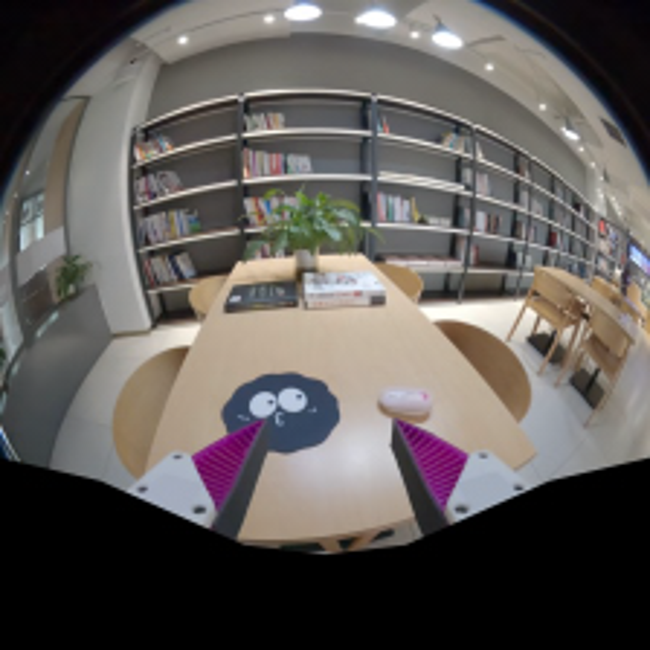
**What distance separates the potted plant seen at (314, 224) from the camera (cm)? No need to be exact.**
The potted plant seen at (314, 224) sits about 86 centimeters away.

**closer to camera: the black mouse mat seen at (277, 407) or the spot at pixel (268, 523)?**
I'd say the spot at pixel (268, 523).

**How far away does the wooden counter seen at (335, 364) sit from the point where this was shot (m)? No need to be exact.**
That's 0.57 meters.

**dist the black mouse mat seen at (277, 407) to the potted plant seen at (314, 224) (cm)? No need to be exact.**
Just about 66 centimeters.

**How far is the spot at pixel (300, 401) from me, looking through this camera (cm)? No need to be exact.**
Approximately 47 centimeters.

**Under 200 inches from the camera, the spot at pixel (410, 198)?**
yes

